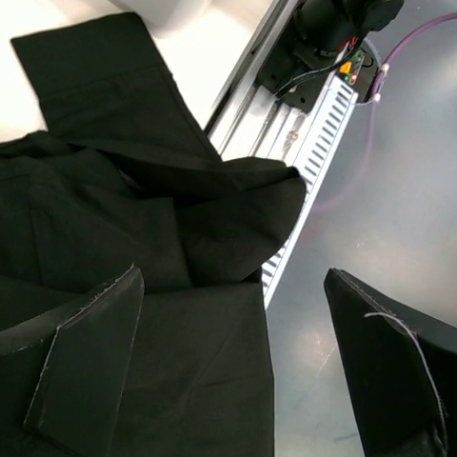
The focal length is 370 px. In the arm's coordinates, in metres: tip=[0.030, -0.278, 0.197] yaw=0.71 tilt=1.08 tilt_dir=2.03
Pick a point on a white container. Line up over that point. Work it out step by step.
White container: at (165, 16)
Where the gripper would land: (172, 283)
Gap right in the picture ≈ -0.006 m
Gap up in the picture ≈ 0.225 m
Picture right, in the arm's axes = (cos(yaw), sin(yaw)) = (cos(0.71), sin(0.71)) = (0.758, 0.652)
Picture up, in the arm's axes = (-sin(yaw), cos(yaw)) = (-0.652, 0.758)
Move = gap right × picture right + gap up × picture up = -0.006 × (0.758, 0.652) + 0.225 × (-0.652, 0.758) = (-0.151, 0.167) m
Target = tip + move = (0.030, -0.278) + (-0.151, 0.167) = (-0.121, -0.111) m
Length of the move = √((-0.151)² + 0.167²) = 0.225 m
Lined up already (within 0.02 m)? 0.225 ≥ 0.02, so no
